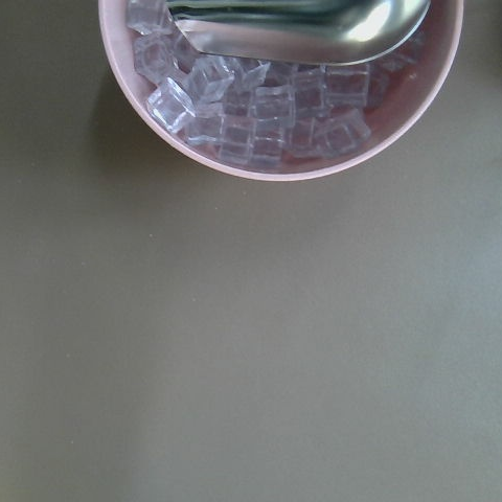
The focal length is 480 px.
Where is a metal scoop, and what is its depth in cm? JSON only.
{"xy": [311, 31], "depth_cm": 27.0}
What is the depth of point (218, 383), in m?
0.359
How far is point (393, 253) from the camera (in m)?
0.359
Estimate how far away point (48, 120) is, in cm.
35.9
